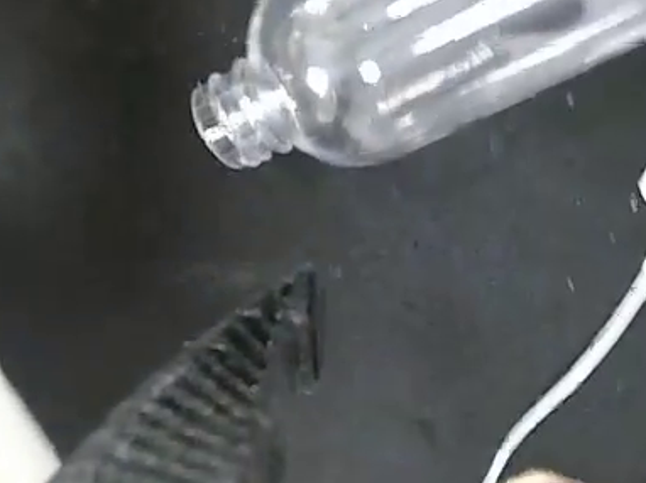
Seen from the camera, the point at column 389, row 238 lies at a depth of 7.5 inches.
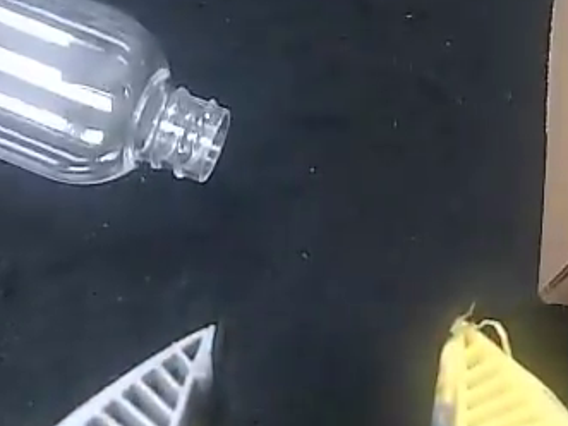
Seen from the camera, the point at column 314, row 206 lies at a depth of 8.1 inches.
